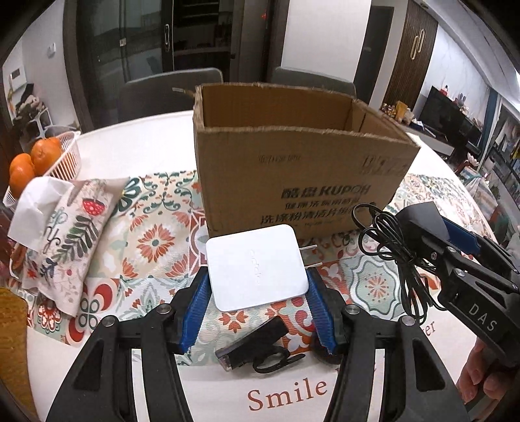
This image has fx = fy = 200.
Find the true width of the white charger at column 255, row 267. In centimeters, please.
~5.3 centimeters.

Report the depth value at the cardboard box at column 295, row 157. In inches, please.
~5.5 inches.

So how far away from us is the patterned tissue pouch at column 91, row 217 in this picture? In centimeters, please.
~19.6 centimeters.

